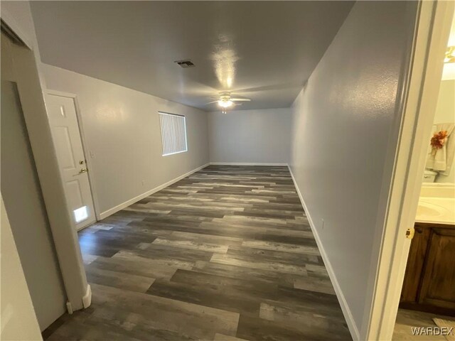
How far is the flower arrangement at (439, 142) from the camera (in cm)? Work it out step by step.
Edges: (441, 130), (434, 151)
Actual size ≈ 20.3 cm
Apparent size = √((441 - 434)² + (151 - 130)²) = 22 px
Focal length ≈ 190 px
Depth = focal length × actual size / apparent size = 190 × 20.3 / 22 = 175.3 cm
